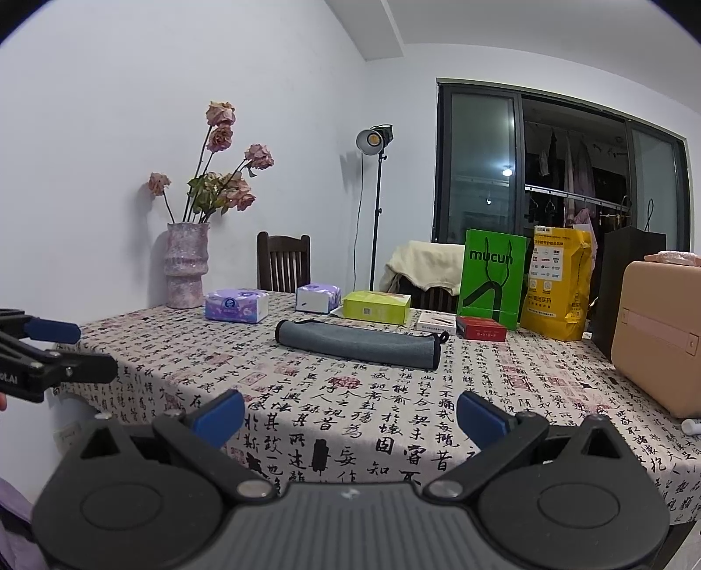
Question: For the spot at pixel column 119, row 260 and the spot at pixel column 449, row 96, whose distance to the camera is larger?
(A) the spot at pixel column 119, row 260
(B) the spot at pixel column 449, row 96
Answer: B

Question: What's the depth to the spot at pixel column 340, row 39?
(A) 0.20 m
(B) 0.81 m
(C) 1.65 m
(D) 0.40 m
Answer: C

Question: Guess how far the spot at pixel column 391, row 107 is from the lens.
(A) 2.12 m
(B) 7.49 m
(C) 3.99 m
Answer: A

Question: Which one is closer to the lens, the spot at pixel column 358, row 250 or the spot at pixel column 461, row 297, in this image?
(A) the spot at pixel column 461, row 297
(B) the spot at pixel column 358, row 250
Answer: A

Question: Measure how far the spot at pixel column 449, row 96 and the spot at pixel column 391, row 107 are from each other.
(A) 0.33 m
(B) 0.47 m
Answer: B

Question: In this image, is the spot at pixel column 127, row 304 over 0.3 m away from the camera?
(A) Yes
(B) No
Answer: A

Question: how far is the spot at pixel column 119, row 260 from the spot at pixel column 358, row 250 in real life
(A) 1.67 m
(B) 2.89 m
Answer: A

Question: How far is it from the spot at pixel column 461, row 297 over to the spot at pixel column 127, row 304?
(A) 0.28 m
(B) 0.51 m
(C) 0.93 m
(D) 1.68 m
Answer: C

